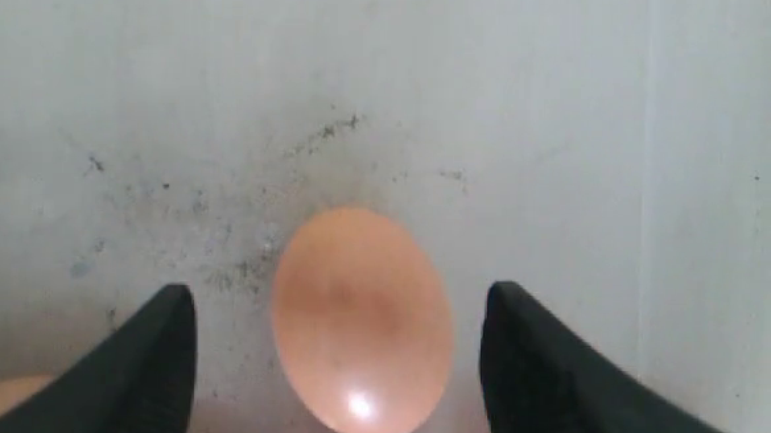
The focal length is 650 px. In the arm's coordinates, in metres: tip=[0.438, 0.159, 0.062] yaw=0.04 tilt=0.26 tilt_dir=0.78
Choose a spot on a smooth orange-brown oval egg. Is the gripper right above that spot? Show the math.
Smooth orange-brown oval egg: pixel (362, 312)
Going straight down, the gripper lands at: (322, 283)
Error right in the image ≈ 0.008 m
Error up in the image ≈ -0.005 m
Image right, in the arm's axes = (cos(yaw), sin(yaw)) = (cos(0.04), sin(0.04)) = (0.999, 0.040)
Image up, in the arm's axes = (-sin(yaw), cos(yaw)) = (-0.040, 0.999)
Move = error right × image right + error up × image up = 0.008 × (0.999, 0.040) + (-0.005) × (-0.040, 0.999) = (0.008, -0.005) m
New position = tip + move = (0.438, 0.159) + (0.008, -0.005) = (0.446, 0.154) m
Length of the move = √(0.008² + (-0.005)²) = 0.009 m
Lined up (within 0.02 m)? 0.009 < 0.02, so yes
